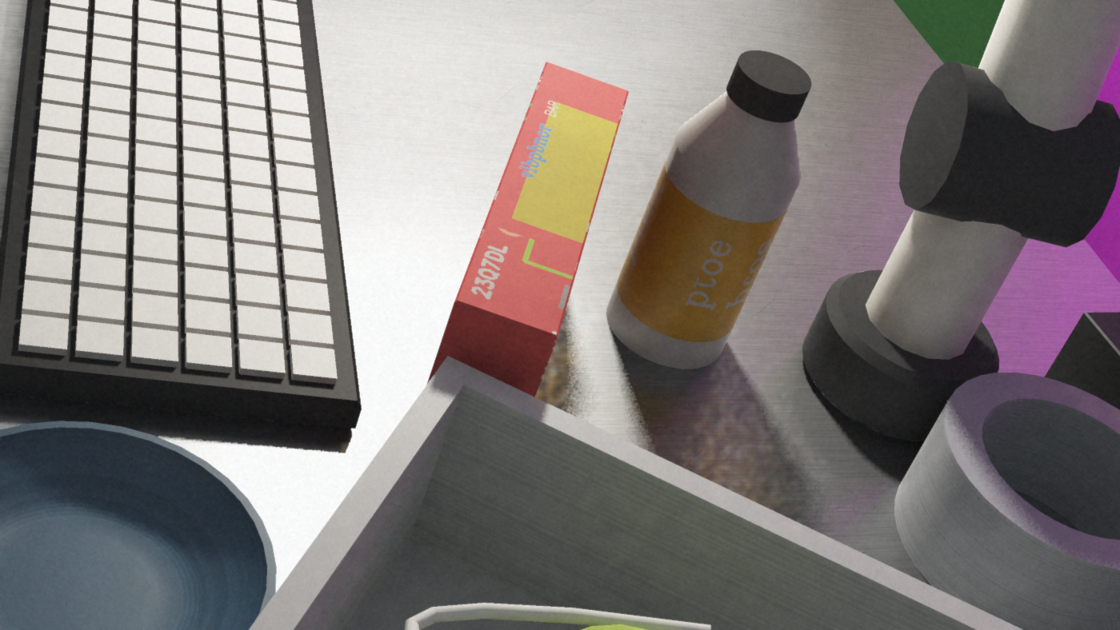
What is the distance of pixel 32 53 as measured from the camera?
0.750 metres

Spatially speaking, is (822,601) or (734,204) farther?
(734,204)

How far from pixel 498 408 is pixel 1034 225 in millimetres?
244

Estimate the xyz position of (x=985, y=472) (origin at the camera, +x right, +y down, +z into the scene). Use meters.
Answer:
(0.158, 0.059, 0.662)

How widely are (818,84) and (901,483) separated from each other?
0.321 meters

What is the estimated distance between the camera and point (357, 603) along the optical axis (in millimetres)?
562

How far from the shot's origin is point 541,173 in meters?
0.647

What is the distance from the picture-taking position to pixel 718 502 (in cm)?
56.2

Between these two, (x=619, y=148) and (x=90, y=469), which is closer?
(x=90, y=469)

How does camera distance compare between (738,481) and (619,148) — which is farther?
(619,148)

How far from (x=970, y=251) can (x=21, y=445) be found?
1.200 ft

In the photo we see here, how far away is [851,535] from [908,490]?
0.030m

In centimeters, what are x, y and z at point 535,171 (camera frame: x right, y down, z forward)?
(-0.9, -5.2, 64.7)

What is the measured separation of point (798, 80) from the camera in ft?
2.231

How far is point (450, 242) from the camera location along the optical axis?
2.487 ft

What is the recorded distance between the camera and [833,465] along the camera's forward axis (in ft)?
2.354

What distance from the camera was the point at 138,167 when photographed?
0.706 m
